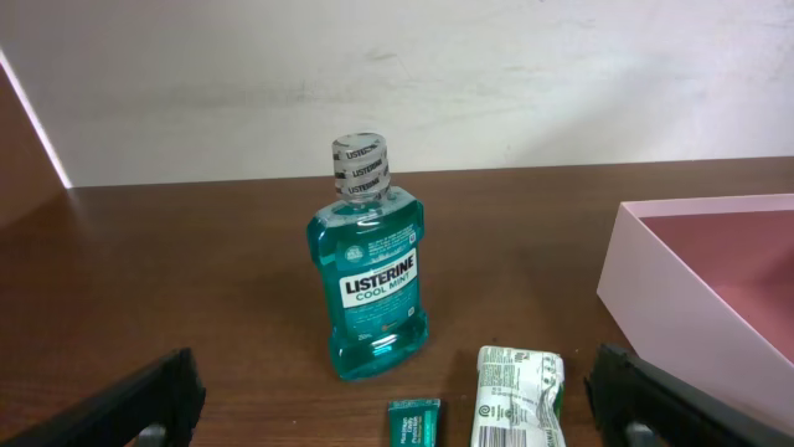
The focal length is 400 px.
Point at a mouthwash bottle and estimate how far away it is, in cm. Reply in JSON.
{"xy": [365, 231], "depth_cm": 23.8}
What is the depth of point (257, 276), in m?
0.414
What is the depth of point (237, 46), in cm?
53.5
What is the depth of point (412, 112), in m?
0.579
